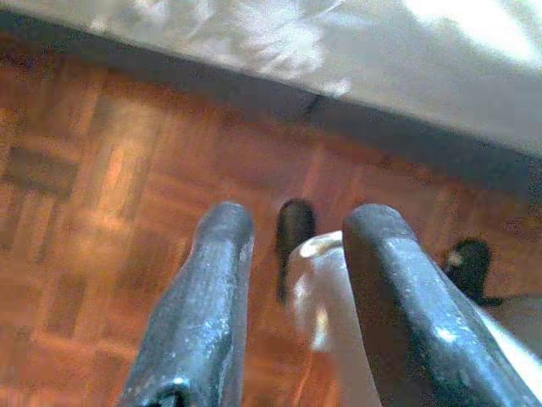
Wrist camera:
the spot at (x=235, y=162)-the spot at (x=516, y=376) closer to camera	the spot at (x=516, y=376)
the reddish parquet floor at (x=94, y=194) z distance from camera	0.649 m
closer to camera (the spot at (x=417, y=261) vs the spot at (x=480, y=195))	the spot at (x=417, y=261)
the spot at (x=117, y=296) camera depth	0.661 m
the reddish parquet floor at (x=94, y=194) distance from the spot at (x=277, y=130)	0.376 m
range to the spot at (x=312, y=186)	0.654 m
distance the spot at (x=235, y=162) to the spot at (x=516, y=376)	0.615 m
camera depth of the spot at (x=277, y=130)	0.645 m
